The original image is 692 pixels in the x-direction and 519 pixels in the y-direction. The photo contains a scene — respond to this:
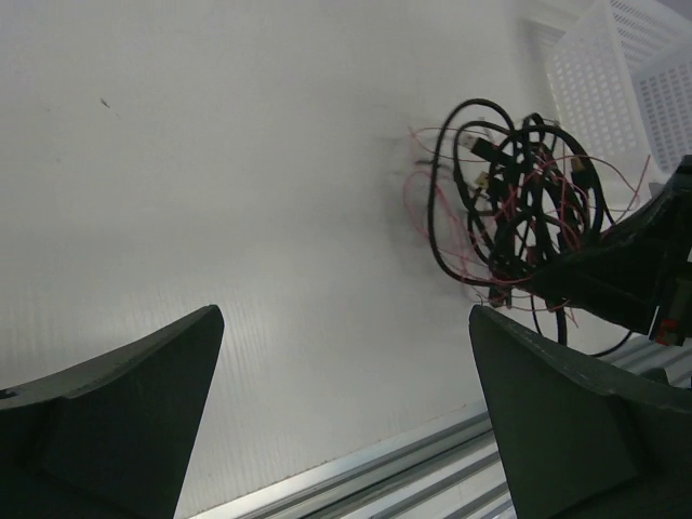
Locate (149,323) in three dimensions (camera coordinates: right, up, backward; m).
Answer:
(-0.125, -0.036, -0.266)

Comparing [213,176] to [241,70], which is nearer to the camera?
[213,176]

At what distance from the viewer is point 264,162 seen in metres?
0.33

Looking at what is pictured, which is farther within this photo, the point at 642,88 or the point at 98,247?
the point at 642,88

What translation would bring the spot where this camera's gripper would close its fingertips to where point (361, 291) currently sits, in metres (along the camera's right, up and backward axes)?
(0.013, -0.004, -0.205)

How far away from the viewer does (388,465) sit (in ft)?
1.12

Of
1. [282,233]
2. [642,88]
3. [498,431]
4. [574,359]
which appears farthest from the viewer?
[642,88]

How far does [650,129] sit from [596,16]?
1.085 feet

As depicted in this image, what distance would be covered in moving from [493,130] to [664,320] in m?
0.30

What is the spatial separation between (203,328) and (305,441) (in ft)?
0.67

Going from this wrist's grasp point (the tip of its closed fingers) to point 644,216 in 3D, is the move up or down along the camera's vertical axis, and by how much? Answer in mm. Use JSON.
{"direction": "up", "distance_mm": 45}

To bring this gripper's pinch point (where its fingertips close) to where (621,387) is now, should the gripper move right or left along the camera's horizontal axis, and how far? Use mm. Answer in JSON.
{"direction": "right", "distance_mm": 51}

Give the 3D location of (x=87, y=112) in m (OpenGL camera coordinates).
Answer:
(-0.168, 0.098, -0.269)

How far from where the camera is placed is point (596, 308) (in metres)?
0.27

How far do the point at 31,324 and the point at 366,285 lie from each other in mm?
229

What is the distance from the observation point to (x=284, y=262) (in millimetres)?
322

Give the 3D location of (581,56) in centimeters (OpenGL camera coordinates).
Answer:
(30.1, 27.1, -54.2)

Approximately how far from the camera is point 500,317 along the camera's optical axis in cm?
12.8

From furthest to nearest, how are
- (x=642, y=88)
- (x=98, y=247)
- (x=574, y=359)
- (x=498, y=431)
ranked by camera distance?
(x=642, y=88) > (x=98, y=247) > (x=498, y=431) > (x=574, y=359)

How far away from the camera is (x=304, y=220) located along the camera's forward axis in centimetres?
33.8

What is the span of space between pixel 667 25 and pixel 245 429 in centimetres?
81.3

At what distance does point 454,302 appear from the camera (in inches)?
16.13

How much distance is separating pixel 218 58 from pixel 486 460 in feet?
1.37

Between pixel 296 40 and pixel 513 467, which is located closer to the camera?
pixel 513 467

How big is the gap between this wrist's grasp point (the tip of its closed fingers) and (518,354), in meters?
0.06

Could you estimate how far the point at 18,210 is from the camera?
24.1 centimetres

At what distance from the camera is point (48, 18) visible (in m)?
0.27
